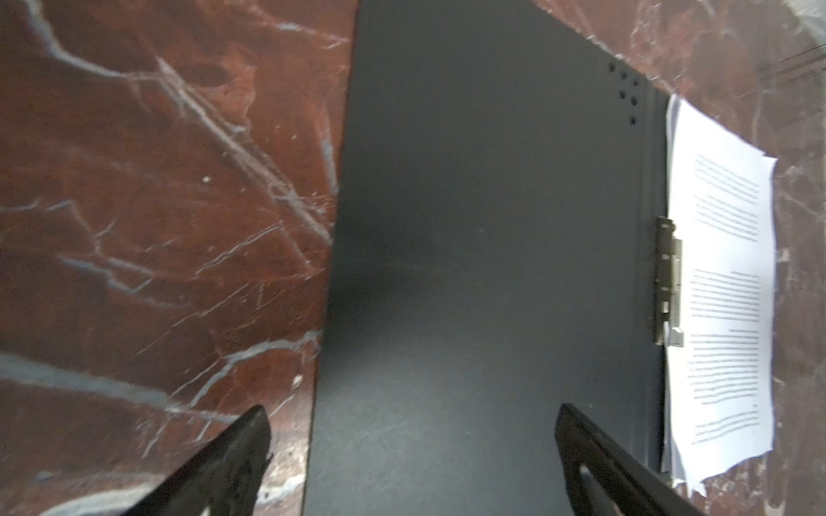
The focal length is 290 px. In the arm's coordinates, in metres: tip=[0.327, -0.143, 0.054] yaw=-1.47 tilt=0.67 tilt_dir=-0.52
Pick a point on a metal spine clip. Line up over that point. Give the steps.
Metal spine clip: pixel (669, 246)
Where the gripper would land: (368, 380)
Error right in the image ≈ 0.262 m
Error up in the image ≈ 0.069 m
Image right, in the arm's axes = (cos(yaw), sin(yaw)) = (cos(-1.47), sin(-1.47)) = (0.101, -0.995)
Image up, in the arm's axes = (-sin(yaw), cos(yaw)) = (0.995, 0.101)
Move = error right × image right + error up × image up = 0.262 × (0.101, -0.995) + 0.069 × (0.995, 0.101) = (0.095, -0.254) m
Target = tip + move = (0.327, -0.143) + (0.095, -0.254) = (0.422, -0.397) m
Length of the move = √(0.095² + (-0.254)²) = 0.271 m
Lined up already (within 0.02 m)? 0.271 ≥ 0.02, so no
